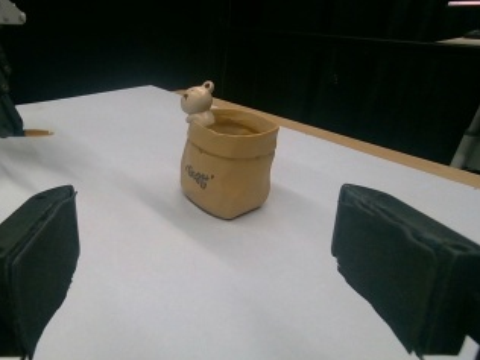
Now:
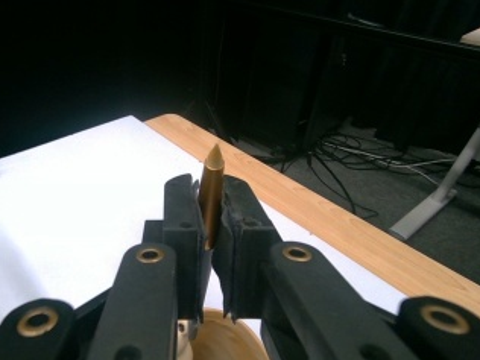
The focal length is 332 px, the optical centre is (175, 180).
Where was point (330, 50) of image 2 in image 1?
[323, 70]
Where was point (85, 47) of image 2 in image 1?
[106, 58]
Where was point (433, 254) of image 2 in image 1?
hidden
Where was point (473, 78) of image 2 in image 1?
[456, 98]
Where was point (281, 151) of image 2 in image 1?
hidden
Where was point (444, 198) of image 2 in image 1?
hidden
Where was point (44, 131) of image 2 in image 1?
hidden
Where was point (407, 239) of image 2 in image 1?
hidden
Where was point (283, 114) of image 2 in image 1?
hidden
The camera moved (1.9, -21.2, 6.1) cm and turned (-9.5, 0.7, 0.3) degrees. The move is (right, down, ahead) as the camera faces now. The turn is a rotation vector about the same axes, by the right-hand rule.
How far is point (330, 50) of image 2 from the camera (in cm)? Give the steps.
In image 1: (323, 70)
Lens distortion: small
Corrected for the turn = (323, 70) rotated by (9.5, -0.7, -0.3) degrees = (328, 5)
Shift in y = 5 − 50 = -45 px
Pixels from centre = 5 − 180 = -175 px
Depth = (focal length × move down − pixels from centre × move ahead) / shift = (332 × (-21.2) − (-175) × 6.1) / (-45) = (-7038.4 − (-1067.5)) / (-45) = -5970.9 / (-45) = 132.7 cm
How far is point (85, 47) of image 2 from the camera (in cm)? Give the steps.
In image 1: (106, 58)
Lens distortion: small
Corrected for the turn = (106, 58) rotated by (9.5, -0.7, -0.3) degrees = (95, -9)
Shift in y = -9 − 47 = -56 px
Pixels from centre = -9 − 180 = -189 px
Depth = (focal length × move down − pixels from centre × move ahead) / shift = (332 × (-21.2) − (-189) × 6.1) / (-56) = (-7038.4 − (-1152.9)) / (-56) = -5885.5 / (-56) = 105.1 cm
